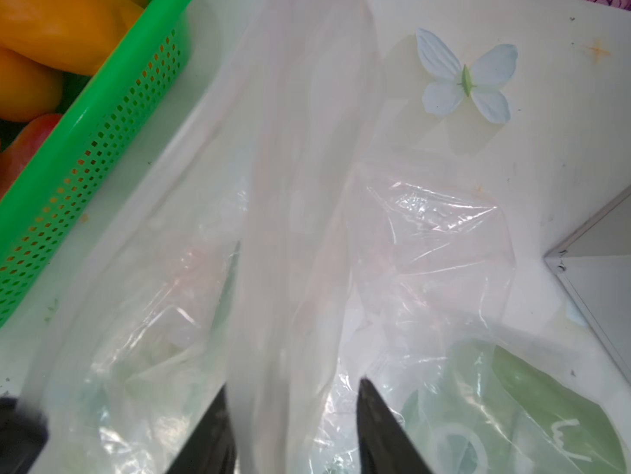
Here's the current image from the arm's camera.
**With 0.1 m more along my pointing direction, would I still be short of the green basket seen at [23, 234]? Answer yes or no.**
no

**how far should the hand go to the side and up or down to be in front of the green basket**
left by 0.161 m; up by 0.008 m

